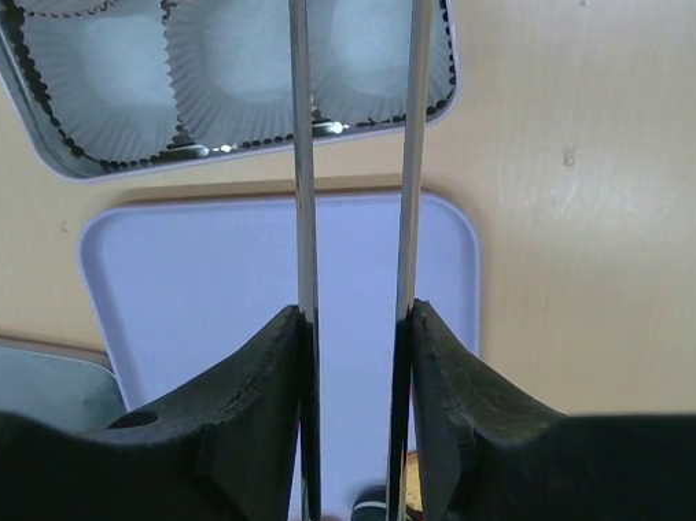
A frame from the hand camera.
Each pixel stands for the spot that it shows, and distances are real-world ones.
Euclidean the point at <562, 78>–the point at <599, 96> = 0.020 metres
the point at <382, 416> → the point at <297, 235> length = 0.135 metres
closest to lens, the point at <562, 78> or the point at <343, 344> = the point at <562, 78>
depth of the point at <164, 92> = 0.257 metres
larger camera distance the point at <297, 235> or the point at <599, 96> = the point at <297, 235>
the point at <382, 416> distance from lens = 0.348 metres
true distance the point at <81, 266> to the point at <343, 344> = 0.154 metres
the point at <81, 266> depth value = 0.310 metres
